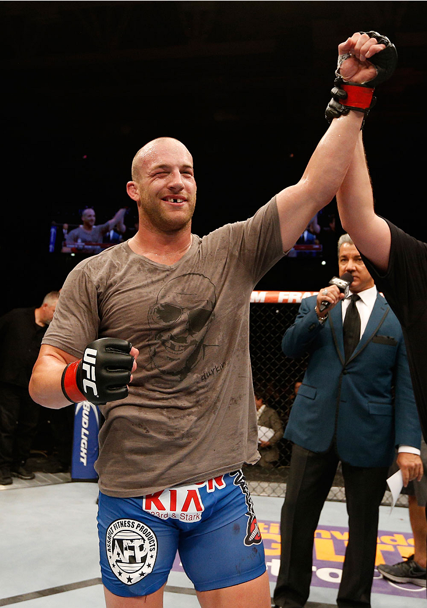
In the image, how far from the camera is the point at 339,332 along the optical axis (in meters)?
2.40

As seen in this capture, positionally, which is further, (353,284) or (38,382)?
(353,284)

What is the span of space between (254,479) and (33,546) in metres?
2.04

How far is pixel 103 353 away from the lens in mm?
1084

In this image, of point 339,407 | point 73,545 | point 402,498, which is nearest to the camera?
point 339,407

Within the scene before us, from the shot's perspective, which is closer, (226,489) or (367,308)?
(226,489)

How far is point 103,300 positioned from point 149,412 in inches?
12.1

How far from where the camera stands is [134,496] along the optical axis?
131 centimetres

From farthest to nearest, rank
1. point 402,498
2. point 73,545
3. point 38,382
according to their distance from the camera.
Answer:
point 402,498 → point 73,545 → point 38,382

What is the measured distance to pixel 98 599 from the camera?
2402 millimetres

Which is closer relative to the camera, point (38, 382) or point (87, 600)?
point (38, 382)

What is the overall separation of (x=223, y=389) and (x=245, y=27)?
5.26 meters

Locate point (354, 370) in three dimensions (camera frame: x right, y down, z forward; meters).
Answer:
(0.61, 0.29, 2.32)

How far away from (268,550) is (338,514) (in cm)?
92

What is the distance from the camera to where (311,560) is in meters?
2.31

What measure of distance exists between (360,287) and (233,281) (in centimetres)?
120

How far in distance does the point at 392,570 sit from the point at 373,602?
1.14ft

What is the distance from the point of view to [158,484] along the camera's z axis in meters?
1.30

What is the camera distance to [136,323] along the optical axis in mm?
1348

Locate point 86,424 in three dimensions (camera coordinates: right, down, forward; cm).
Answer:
(-101, 95, 424)

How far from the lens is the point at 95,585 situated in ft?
8.36

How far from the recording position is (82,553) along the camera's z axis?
293cm

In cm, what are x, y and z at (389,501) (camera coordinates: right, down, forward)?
(132, 148, 402)
